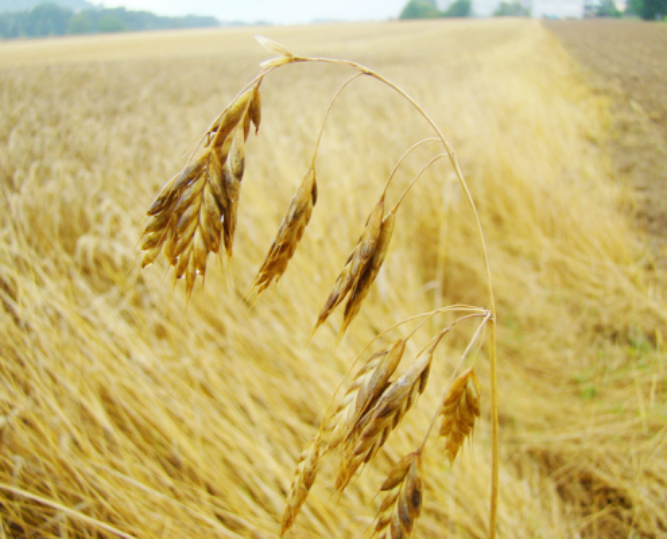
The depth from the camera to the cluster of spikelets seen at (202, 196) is 2.7 in.
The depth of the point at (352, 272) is 2.8 in.
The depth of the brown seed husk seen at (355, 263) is 2.8 in.
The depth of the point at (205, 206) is 2.7 in.
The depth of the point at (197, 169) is 2.7 in.
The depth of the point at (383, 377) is 2.9 in.
